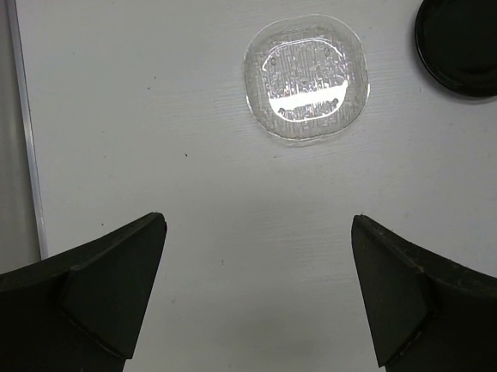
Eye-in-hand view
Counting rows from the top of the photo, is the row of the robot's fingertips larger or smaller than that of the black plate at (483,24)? larger
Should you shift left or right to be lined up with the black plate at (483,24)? right
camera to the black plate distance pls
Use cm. 38.9
